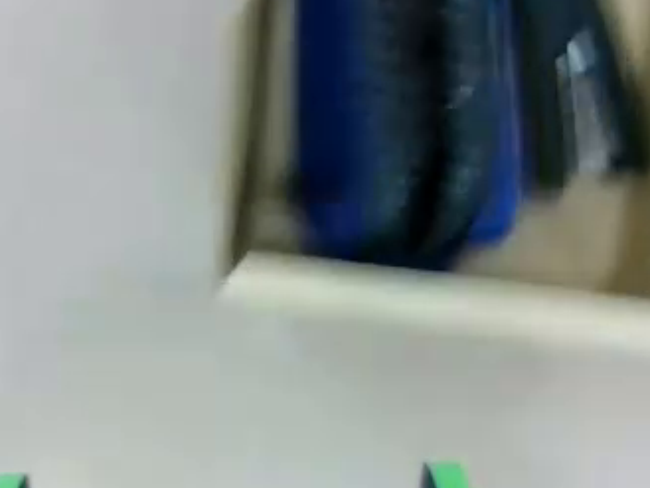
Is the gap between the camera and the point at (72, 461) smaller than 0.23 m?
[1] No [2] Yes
1
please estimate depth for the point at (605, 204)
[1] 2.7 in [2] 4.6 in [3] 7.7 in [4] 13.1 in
4
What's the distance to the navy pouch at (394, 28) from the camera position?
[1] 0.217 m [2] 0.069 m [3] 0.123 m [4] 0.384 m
1
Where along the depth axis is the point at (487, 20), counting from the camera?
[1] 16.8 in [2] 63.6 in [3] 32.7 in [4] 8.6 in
4
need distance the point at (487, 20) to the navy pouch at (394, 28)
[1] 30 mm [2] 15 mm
1
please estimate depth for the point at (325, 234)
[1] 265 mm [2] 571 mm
1
